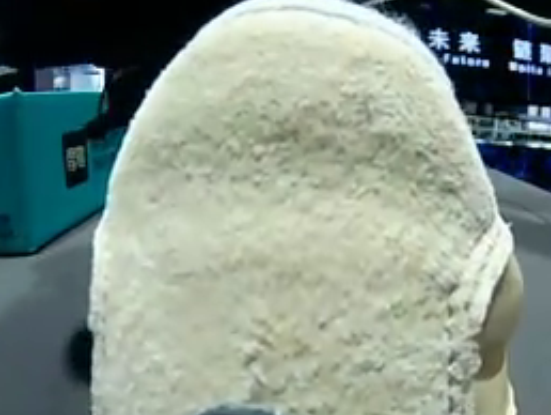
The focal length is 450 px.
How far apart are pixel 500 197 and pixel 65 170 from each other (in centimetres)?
51.6

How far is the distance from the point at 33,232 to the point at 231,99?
36.2 centimetres

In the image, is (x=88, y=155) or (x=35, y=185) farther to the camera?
(x=88, y=155)

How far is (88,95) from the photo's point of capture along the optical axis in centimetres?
47.1

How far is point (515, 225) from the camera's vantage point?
1.308 ft

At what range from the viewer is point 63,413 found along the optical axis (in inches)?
6.10

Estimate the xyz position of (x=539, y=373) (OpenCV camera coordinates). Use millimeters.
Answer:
(115, 71, 164)

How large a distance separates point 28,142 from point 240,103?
35.9 cm

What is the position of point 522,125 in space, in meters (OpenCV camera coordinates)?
(1.553, -0.570, 2.565)

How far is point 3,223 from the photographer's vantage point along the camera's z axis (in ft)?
1.153

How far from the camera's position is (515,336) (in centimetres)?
19.7

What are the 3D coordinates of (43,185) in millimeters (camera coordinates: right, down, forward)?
(-216, -26, 381)

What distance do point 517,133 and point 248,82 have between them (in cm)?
295.9

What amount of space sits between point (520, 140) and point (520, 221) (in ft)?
8.352

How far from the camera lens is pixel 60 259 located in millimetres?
346

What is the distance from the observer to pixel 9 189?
1.135 feet

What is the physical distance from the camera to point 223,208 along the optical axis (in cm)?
6.6

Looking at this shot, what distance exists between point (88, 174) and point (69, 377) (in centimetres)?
33.7

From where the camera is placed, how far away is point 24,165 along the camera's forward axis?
34.9 cm
